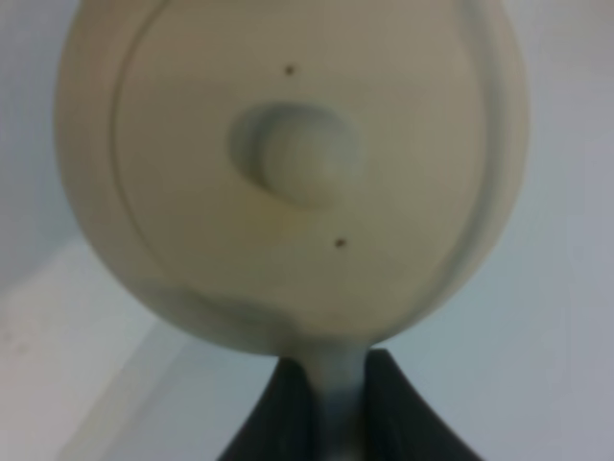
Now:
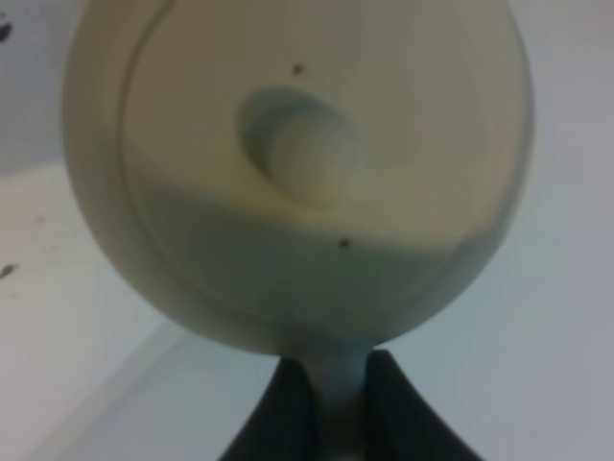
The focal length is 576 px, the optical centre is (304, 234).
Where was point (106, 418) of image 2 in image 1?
out of view
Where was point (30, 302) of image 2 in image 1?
out of view
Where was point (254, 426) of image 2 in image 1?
on the gripper
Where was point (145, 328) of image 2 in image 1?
[75, 408]
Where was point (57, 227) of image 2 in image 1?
out of view
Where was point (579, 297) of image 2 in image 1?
out of view
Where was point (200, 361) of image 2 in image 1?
[166, 440]
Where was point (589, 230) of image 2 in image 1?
out of view
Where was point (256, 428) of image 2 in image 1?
on the gripper
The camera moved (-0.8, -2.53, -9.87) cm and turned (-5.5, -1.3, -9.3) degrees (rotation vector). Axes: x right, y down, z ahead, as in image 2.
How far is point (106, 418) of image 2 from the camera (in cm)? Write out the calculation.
In image 1: out of view, so can't triangulate
Depth by eye ≈ 44.9 cm
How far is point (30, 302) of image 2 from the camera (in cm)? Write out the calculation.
In image 1: out of view, so can't triangulate
Depth by eye ≈ 24.9 cm
